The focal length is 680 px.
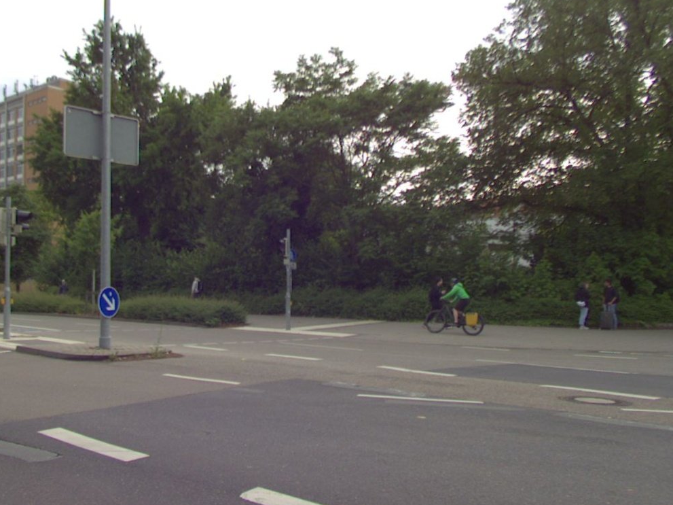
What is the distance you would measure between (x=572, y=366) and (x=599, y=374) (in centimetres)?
149

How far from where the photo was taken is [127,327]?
84.6 ft

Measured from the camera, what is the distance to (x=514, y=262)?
2814 cm

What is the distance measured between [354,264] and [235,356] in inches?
825

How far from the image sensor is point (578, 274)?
97.5ft

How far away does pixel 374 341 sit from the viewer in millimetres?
20843

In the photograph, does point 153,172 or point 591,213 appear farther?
point 153,172

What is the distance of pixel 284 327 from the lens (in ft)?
86.2

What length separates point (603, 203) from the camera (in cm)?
3228

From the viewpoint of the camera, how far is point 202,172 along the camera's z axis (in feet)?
131

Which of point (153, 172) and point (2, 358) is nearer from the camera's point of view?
point (2, 358)

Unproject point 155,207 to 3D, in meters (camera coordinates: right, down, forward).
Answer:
(-12.76, -3.07, 46.55)

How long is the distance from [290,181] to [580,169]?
1315 cm

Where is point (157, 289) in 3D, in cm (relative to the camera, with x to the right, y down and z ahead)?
(-1053, 208, 3875)

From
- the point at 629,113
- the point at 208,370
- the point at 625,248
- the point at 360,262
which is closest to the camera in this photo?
the point at 208,370

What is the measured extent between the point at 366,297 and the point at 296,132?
7840mm

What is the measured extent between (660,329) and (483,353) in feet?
41.8

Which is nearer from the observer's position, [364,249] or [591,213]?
[591,213]

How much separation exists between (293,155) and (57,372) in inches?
874

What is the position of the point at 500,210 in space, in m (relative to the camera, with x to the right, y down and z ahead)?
(8.62, -2.18, 38.14)

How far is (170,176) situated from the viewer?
41.3 metres

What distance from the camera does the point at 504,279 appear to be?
89.0ft

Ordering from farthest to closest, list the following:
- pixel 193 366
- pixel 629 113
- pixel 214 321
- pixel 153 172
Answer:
pixel 153 172 > pixel 629 113 > pixel 214 321 > pixel 193 366
